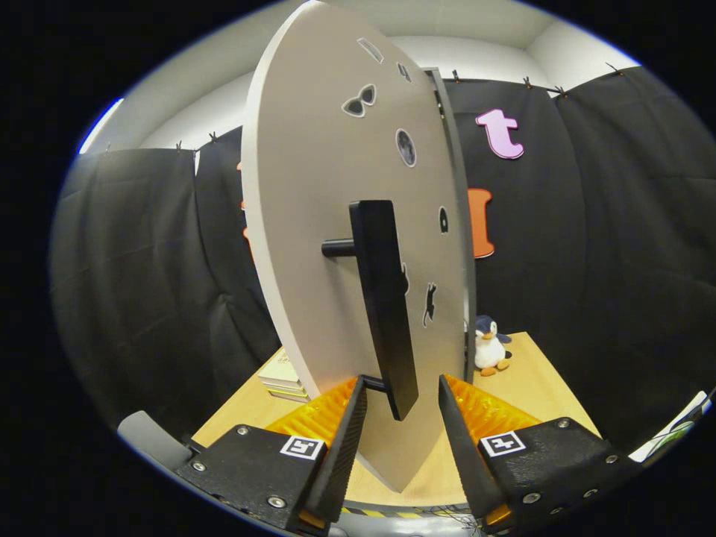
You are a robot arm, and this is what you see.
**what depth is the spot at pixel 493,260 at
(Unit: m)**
0.807

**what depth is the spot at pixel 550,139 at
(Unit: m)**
0.585

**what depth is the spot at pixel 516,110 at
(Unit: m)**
0.609

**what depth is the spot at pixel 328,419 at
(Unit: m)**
0.097

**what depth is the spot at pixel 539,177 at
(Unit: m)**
0.658

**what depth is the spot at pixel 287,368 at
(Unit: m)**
0.677

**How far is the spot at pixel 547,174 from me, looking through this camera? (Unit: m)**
0.641

